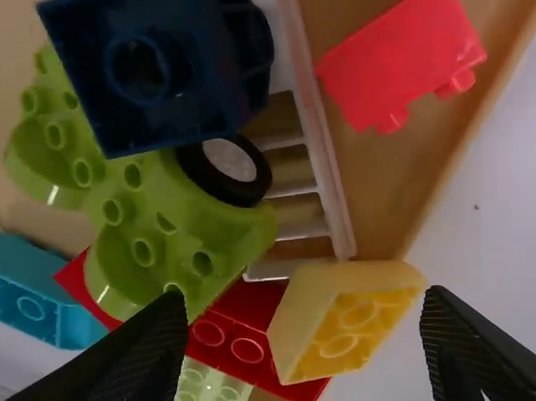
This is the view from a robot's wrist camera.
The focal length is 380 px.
1. Which way to the tilted yellow plastic block from the tool tip, left or right?
right
2. Is the red studded brick within 2 centimeters of the gripper's line of approach?
No
3. how far forward along the gripper's pointing direction is the red studded brick relative to the finger tips
Measure in cm.
2.8
4. How far is it, along the gripper's heading, from the fingertips to the tilted yellow plastic block, in cm?
0.8
5. Identify whether the end effector should move up or down in the wrist image to point at the tilted yellow plastic block.
down
